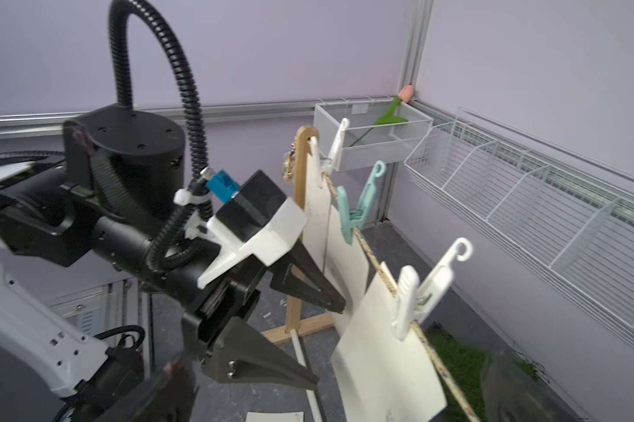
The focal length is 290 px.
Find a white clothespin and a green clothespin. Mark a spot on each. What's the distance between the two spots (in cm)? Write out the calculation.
White clothespin: at (418, 297), depth: about 18.7 cm
Green clothespin: at (351, 216), depth: about 26.7 cm
Difference across the image: about 5.9 cm
Depth difference = 26.7 - 18.7 = 8.0 cm
Distance = sqrt(difference across the image^2 + depth difference^2) = sqrt(5.9^2 + 8.0^2) = 9.9 cm
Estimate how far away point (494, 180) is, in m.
0.658
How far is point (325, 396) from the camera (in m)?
0.554
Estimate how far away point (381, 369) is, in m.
0.220
